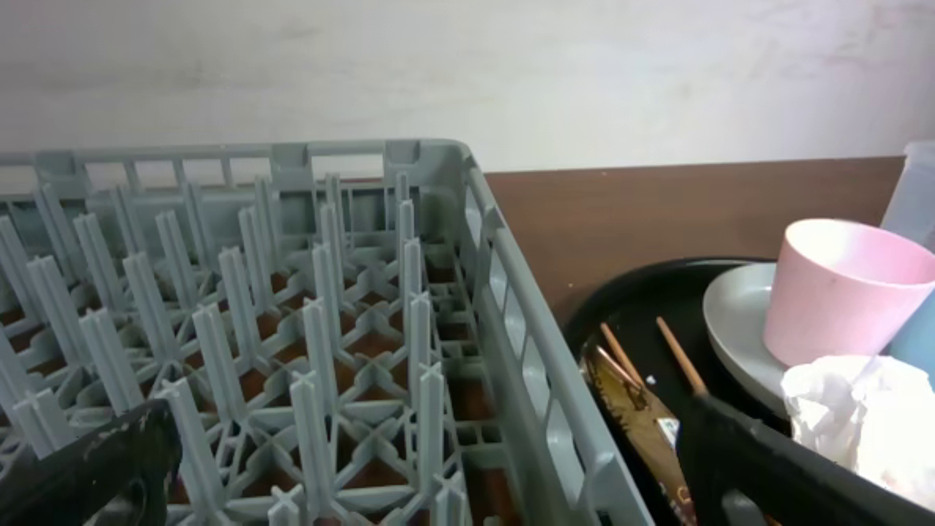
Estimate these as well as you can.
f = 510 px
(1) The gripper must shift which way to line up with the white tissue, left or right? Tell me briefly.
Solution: Confirmed: right.
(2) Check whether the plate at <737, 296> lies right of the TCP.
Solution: Yes.
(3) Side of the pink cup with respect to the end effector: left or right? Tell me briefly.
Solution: Going by the photo, right.
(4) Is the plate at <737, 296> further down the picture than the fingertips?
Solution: No.
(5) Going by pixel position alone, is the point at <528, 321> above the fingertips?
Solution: Yes.
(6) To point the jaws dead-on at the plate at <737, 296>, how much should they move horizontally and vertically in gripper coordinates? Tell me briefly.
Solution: Go 23.1 cm to the right and 13.4 cm down.
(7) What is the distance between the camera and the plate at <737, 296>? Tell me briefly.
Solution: I'd estimate 38.5 cm.
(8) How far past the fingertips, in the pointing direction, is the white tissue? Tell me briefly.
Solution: Estimated 12.2 cm.
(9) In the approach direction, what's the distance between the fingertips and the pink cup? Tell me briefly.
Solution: 17.0 cm ahead.
